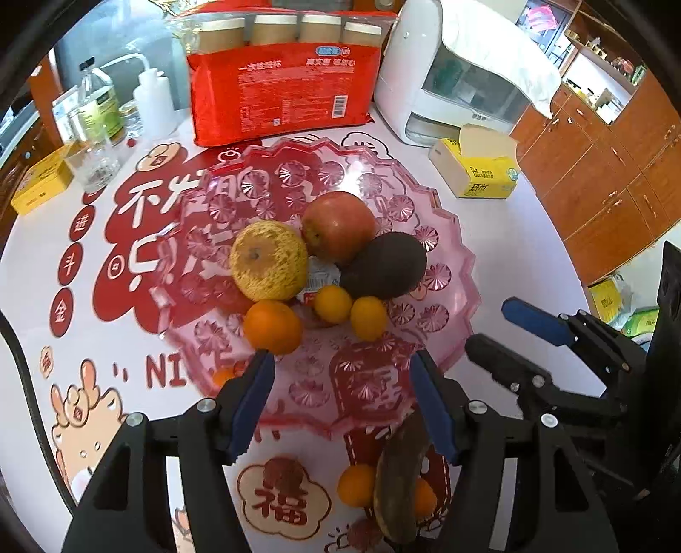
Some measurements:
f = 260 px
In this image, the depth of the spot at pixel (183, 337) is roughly 15.2cm.
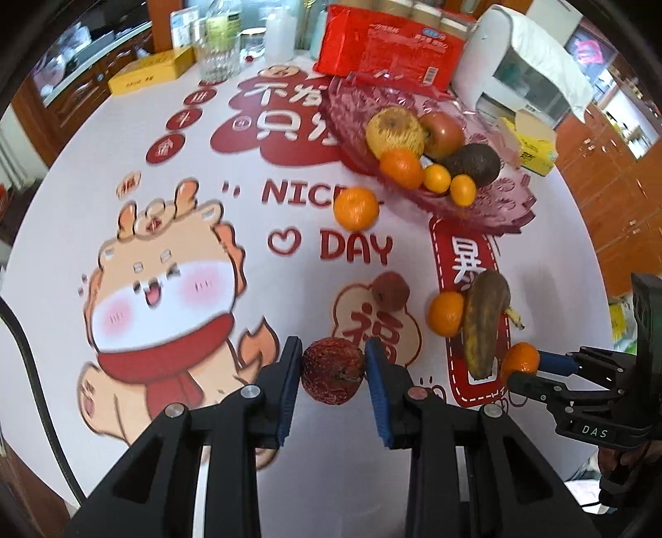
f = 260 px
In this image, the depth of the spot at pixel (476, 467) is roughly 5.1cm.
